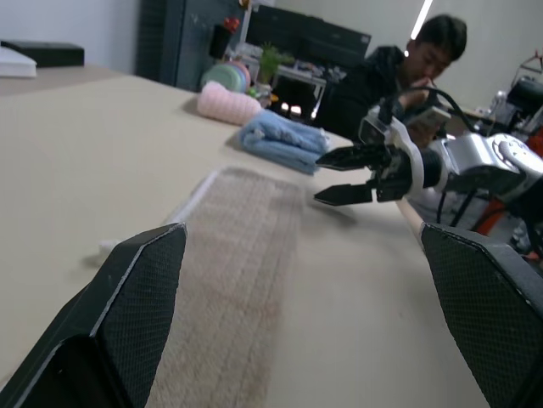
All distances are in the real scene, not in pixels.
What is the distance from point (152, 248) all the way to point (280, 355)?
0.15m

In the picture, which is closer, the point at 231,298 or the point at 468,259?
the point at 468,259

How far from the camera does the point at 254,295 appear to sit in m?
0.24

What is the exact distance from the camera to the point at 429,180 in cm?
36.9

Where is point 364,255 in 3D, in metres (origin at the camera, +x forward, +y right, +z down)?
(0.337, 0.094, 0.049)

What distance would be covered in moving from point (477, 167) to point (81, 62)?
31.30 inches

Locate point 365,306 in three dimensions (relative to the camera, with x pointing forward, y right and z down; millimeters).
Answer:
(263, 74, 79)

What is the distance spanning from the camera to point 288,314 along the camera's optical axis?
0.760 ft

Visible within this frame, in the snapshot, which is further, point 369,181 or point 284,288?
point 369,181

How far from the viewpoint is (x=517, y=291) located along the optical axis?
6.2cm

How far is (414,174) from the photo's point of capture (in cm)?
36.0

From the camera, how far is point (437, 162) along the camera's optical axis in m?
0.37

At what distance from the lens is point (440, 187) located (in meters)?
0.37

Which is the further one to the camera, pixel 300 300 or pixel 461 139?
pixel 461 139

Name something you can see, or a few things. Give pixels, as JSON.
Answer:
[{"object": "seated person", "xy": [400, 71]}]

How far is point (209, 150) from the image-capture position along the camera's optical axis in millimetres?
484

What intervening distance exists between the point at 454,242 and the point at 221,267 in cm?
19.6

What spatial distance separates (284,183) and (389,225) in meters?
0.14
